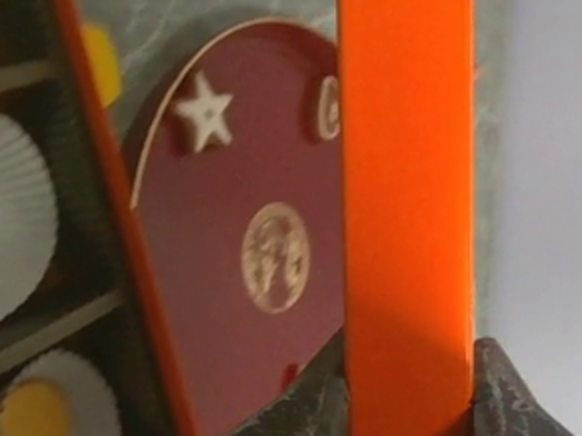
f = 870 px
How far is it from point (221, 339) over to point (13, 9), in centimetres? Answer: 23 centimetres
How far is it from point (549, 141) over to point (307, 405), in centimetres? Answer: 87 centimetres
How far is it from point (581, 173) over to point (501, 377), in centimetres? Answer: 83 centimetres
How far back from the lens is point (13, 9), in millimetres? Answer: 391 millimetres
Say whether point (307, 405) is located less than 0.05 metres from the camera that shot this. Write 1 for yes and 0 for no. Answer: 0
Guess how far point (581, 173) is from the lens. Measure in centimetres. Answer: 90 centimetres
